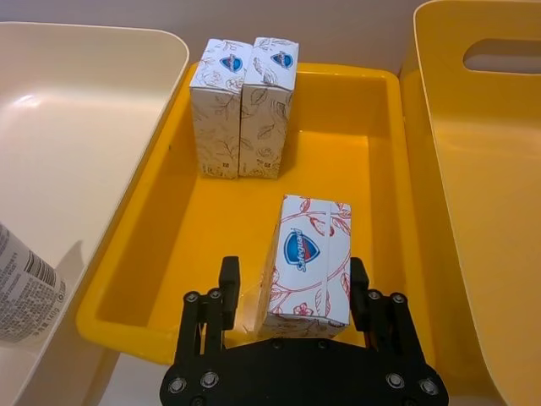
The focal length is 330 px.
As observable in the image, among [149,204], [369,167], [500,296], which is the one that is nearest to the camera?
[149,204]

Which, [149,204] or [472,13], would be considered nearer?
[149,204]

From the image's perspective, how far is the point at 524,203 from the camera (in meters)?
0.291

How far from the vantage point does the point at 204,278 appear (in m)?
0.254

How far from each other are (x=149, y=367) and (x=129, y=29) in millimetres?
297

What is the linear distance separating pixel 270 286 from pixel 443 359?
0.083 m

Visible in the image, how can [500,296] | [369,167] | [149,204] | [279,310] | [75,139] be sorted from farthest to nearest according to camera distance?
[75,139], [369,167], [500,296], [149,204], [279,310]

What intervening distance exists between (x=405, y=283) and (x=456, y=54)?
224 mm

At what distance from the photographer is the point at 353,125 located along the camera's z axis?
32.2 cm

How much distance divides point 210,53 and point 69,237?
19.1 centimetres

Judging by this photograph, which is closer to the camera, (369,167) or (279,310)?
(279,310)

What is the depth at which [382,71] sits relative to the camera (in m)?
0.281

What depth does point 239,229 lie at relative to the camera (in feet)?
0.910

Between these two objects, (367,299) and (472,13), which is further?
(472,13)

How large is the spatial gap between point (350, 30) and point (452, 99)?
0.122 metres

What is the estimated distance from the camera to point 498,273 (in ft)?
0.847

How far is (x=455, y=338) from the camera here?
0.134 m

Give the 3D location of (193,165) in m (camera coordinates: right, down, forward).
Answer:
(-0.069, -0.033, 0.291)

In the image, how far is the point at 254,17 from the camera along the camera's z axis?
0.965ft

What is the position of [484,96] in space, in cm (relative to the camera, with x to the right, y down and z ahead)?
(20.3, -10.1, 31.4)

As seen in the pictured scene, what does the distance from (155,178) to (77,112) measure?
214 millimetres

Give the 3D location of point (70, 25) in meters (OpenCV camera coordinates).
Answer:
(-0.196, -0.173, 0.320)

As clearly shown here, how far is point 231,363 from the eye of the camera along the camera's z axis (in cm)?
11.4
